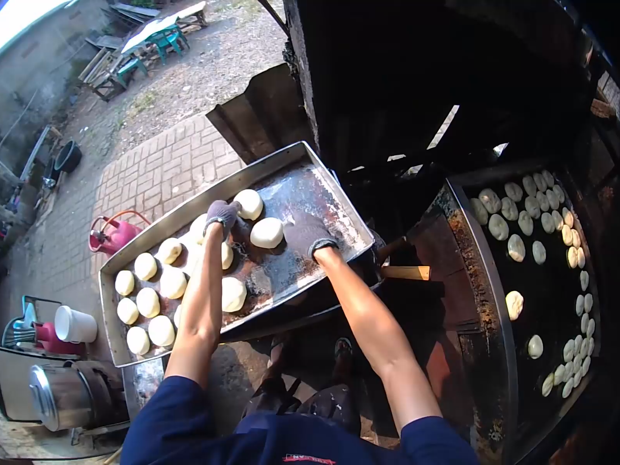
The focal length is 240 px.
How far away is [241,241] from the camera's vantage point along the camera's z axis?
61.5cm

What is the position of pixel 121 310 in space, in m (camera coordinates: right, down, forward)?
(-0.590, 0.245, 0.548)

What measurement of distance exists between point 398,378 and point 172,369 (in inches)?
12.67

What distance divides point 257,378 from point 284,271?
1044mm

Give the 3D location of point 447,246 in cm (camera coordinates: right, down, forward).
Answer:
(42.6, 3.9, 64.6)

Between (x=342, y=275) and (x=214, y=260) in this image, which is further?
(x=214, y=260)

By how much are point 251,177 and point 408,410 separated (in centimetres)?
64.7

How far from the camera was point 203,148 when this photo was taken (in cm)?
191.9

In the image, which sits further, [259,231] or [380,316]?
[259,231]

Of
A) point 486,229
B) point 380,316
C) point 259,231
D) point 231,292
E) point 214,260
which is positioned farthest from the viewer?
point 486,229

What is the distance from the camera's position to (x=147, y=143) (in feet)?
6.84

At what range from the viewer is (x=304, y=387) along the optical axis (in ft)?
3.95

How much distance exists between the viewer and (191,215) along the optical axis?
0.65m

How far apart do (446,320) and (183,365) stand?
2.663 feet

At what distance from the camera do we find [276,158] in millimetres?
645

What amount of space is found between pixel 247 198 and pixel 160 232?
30.9 centimetres

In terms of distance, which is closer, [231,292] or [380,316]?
[380,316]

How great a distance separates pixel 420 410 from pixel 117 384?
1.91m

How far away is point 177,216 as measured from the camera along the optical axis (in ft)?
2.07

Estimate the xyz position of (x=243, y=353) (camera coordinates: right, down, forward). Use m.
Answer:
(-0.390, 0.733, 1.264)

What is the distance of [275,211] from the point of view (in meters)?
0.64

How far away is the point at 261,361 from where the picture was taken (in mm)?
1233

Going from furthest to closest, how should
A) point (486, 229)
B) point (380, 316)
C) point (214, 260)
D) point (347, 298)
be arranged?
point (486, 229), point (214, 260), point (347, 298), point (380, 316)
